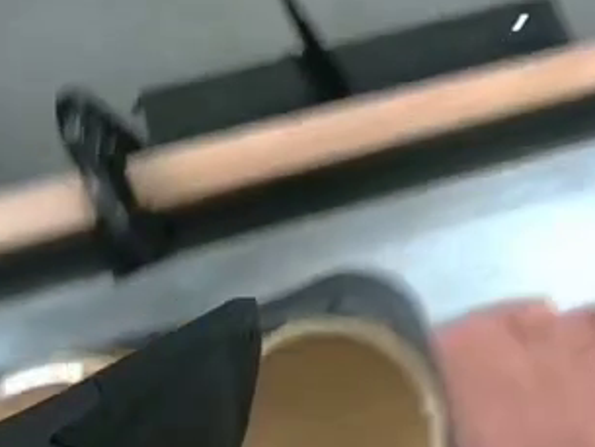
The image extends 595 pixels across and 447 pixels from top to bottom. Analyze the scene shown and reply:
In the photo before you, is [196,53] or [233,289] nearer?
[233,289]

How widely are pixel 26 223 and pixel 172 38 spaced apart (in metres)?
0.897

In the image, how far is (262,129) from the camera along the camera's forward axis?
0.290m

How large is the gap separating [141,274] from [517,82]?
187mm

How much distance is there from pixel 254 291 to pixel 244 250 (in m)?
0.019

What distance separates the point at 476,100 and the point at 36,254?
0.196 metres

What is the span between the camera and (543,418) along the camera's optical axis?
10.20 inches

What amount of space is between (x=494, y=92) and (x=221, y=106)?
45.6cm

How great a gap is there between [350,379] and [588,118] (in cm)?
18.2

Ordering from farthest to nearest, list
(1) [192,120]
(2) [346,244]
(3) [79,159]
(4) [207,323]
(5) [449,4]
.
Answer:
(5) [449,4], (1) [192,120], (2) [346,244], (3) [79,159], (4) [207,323]

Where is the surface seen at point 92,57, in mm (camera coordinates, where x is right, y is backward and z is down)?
(-336, -1123, -278)

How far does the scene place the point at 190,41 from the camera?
1.117 metres

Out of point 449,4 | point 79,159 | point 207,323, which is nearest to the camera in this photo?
point 207,323

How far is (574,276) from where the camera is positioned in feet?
0.892

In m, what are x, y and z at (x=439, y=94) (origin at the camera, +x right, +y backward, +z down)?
(0.065, -0.282, -0.059)

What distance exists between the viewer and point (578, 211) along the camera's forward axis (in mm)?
275

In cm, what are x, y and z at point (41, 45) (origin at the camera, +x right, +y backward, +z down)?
(-41.9, -113.0, -29.7)

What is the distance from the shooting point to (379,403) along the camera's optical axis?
16.1cm

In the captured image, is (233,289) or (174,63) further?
(174,63)

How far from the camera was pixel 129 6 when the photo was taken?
1.127 m

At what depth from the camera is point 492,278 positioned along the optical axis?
275mm

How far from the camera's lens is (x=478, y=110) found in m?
0.273

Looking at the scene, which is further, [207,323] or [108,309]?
[108,309]
